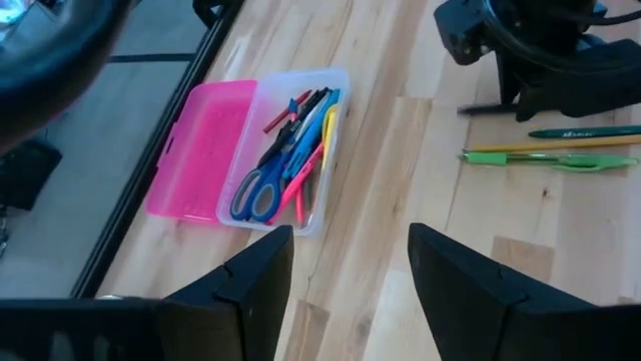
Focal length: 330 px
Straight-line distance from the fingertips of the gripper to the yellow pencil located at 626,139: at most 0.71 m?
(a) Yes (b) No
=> (a)
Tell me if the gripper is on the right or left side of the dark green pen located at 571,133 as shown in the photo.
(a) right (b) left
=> (b)
